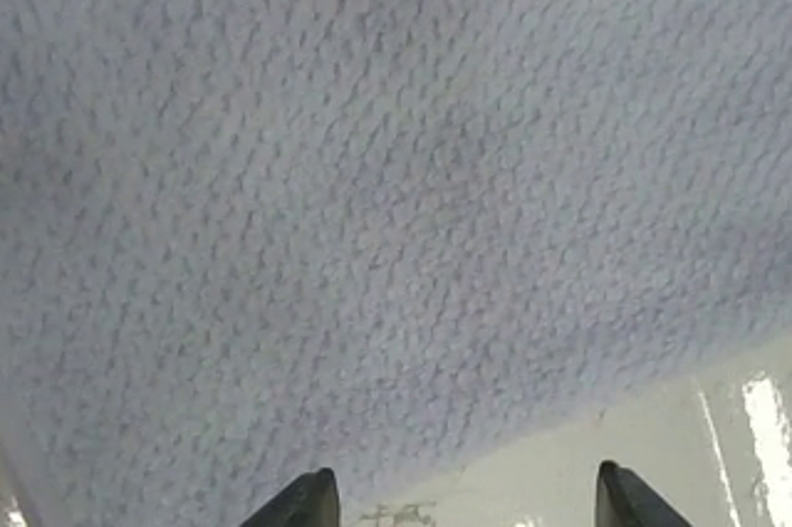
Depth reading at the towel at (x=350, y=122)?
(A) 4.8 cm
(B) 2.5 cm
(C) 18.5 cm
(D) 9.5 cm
(C)

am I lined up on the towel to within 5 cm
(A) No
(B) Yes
(B)

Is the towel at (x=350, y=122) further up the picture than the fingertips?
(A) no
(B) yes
(B)

